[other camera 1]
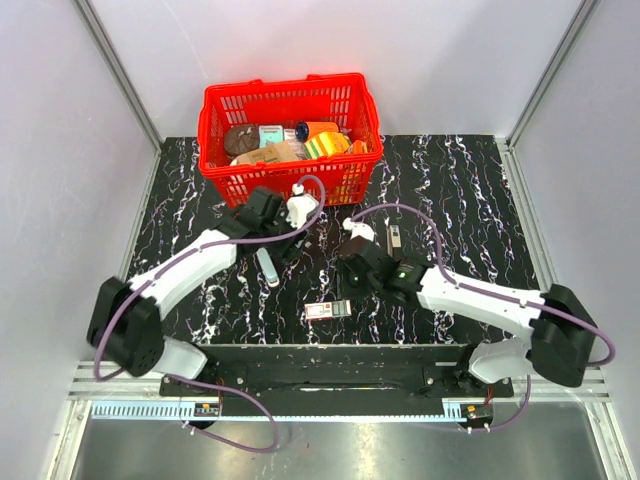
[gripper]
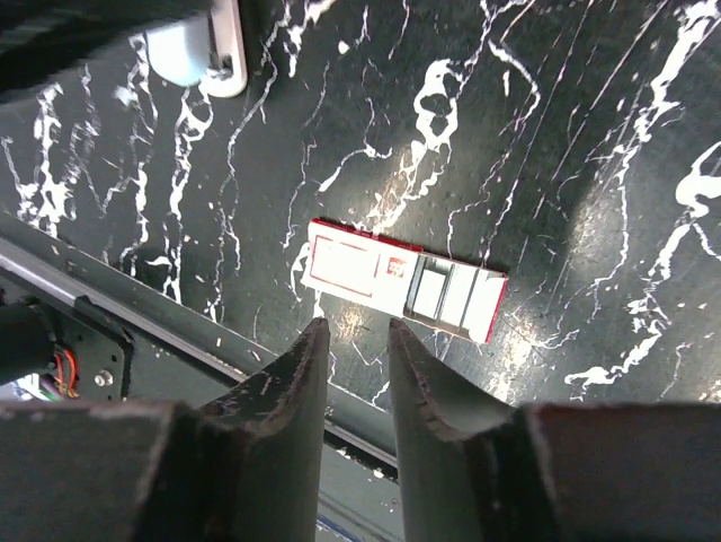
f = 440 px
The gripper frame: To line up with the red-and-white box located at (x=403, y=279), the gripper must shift right.
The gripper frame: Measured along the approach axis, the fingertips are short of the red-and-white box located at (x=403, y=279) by 74 mm.
